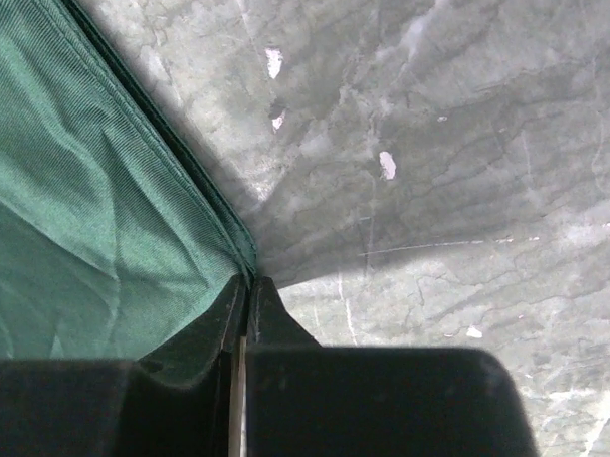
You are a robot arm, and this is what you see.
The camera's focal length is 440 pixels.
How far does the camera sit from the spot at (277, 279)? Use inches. 5.9
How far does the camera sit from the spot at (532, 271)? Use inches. 5.0
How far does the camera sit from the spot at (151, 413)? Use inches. 1.5
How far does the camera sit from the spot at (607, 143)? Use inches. 4.0
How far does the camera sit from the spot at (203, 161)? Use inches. 5.0
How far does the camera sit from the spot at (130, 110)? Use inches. 4.8
